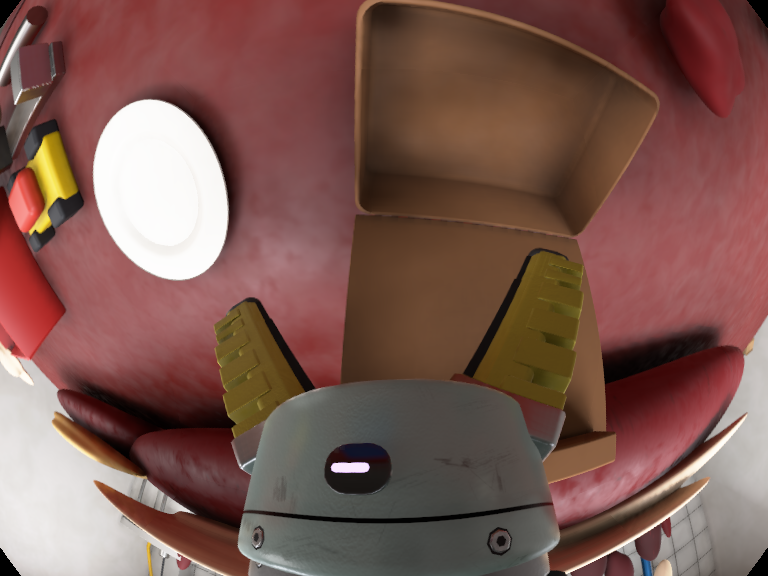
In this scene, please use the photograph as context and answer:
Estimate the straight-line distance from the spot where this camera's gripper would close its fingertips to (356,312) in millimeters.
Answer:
29

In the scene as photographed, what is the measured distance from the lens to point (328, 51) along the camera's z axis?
135mm

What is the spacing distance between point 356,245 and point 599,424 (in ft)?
0.604

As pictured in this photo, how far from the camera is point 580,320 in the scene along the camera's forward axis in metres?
0.145

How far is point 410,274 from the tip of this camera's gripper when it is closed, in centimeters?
3.6

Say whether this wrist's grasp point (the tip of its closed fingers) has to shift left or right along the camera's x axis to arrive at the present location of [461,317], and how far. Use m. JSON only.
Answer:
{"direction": "right", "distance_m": 0.037}

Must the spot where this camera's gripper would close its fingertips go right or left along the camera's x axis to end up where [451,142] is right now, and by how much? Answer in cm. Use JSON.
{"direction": "right", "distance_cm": 4.1}

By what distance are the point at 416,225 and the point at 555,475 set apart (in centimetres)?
15.6

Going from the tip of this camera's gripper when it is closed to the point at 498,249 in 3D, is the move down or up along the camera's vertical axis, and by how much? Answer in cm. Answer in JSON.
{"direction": "up", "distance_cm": 2.9}

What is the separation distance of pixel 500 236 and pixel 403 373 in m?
0.103

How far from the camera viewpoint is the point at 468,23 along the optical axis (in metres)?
0.095

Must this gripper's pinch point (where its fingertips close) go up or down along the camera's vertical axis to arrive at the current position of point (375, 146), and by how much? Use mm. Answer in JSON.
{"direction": "up", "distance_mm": 100}

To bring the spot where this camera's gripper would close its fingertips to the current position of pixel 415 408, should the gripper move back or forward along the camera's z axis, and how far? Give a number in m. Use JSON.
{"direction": "back", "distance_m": 0.078}

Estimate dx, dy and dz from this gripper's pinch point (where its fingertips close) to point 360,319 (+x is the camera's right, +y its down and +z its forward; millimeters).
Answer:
(-16, 10, 20)

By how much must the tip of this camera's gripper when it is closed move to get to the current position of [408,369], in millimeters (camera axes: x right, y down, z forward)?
(8, 33, 12)

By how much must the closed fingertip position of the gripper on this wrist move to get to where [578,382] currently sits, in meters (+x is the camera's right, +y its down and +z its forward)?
(0.110, 0.049, 0.012)

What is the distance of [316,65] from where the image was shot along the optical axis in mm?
141

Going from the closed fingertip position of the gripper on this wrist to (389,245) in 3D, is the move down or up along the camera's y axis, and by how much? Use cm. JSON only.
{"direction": "up", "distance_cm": 3.0}

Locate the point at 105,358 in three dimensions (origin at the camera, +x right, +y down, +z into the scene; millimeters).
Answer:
(-609, 154, 378)

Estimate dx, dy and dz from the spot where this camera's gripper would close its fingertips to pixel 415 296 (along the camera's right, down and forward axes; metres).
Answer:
(0.013, -0.002, 0.027)
